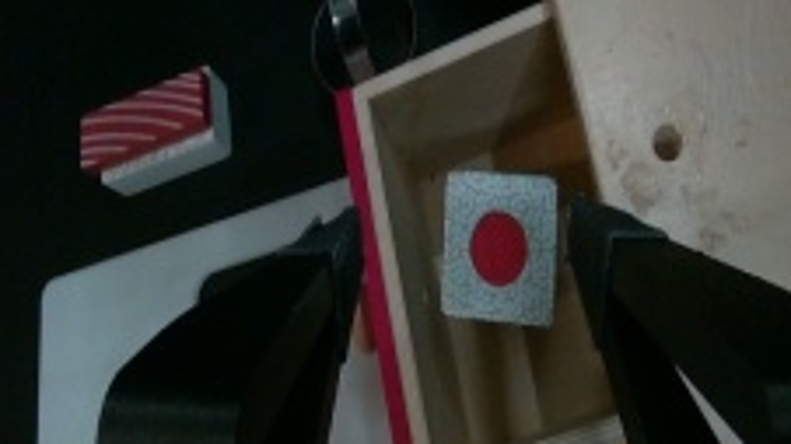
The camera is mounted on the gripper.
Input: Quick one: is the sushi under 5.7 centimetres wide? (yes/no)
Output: Yes
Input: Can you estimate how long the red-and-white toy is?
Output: I'd guess 8.8 centimetres.
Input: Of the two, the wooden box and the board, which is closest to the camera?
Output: Pretty sure it's the wooden box.
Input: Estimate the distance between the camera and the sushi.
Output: 18.6 centimetres or so.
